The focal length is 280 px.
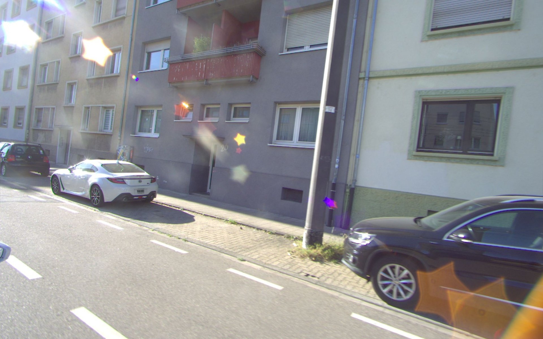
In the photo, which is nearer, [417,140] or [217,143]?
[417,140]

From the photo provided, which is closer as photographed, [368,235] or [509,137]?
[368,235]

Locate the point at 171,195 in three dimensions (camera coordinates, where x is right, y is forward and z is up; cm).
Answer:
(-411, 1136, -73)

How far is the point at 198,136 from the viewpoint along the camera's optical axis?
38.6 ft

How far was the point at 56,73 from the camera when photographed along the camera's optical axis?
775 inches

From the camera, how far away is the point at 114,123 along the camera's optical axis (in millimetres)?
15300

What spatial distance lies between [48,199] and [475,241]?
35.6 ft

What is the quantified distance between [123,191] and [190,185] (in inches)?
153

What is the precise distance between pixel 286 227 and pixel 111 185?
5.09 metres

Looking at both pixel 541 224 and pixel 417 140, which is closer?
pixel 541 224

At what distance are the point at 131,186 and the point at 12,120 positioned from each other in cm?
2363

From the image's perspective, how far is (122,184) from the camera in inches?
316

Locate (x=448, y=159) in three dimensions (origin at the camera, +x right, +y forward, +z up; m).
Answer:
(4.51, 7.15, 0.44)

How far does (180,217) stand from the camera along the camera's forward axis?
7986 mm

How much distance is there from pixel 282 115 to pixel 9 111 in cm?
2674

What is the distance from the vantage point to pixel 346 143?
8454mm

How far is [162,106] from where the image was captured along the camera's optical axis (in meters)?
13.1

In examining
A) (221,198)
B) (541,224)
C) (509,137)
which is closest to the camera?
(541,224)

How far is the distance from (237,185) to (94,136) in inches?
440

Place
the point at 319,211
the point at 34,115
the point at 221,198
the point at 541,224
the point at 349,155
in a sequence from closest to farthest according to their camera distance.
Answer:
the point at 541,224 < the point at 319,211 < the point at 349,155 < the point at 221,198 < the point at 34,115

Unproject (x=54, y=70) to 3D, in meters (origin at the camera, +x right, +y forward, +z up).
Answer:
(-15.38, 19.65, 7.21)

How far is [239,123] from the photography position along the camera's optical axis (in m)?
10.6

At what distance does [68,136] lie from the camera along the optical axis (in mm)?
18793
